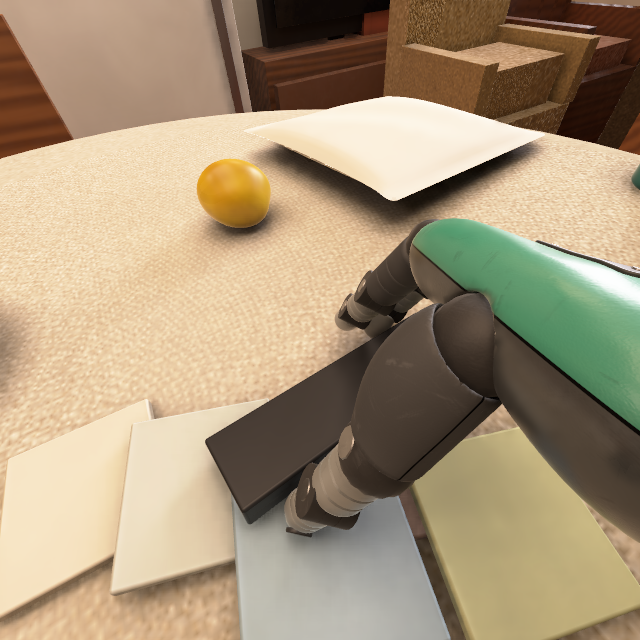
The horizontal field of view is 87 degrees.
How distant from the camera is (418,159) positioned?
38.3 cm

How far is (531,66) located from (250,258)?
5.450ft

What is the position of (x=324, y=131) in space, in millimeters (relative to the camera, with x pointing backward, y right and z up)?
(-436, 6, 245)

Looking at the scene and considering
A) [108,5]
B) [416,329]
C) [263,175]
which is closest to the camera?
[416,329]

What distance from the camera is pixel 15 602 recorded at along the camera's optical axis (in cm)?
16.9

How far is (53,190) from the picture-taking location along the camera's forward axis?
48.7 cm

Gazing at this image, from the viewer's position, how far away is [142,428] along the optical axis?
0.709ft

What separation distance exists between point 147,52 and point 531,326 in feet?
5.554

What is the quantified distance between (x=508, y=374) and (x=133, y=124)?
5.659 ft

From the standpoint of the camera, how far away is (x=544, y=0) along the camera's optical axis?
1830 mm

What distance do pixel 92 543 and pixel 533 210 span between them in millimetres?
486

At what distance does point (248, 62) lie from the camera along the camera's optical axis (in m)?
1.862

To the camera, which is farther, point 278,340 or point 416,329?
point 278,340

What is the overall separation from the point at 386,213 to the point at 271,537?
34.2 centimetres

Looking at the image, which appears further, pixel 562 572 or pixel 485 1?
pixel 485 1

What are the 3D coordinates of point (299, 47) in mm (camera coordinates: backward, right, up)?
(-1873, -114, 1518)

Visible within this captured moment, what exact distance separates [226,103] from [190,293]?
1.517 m

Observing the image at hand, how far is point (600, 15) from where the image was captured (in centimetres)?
181.9

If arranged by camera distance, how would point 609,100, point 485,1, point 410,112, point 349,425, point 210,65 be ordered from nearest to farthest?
point 349,425, point 410,112, point 210,65, point 485,1, point 609,100

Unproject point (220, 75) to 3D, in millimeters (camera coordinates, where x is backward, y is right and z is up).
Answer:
(-1411, -417, 1025)

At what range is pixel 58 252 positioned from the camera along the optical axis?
1.257ft

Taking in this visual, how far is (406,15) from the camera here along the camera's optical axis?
1.387 metres

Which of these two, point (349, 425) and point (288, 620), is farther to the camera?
point (288, 620)
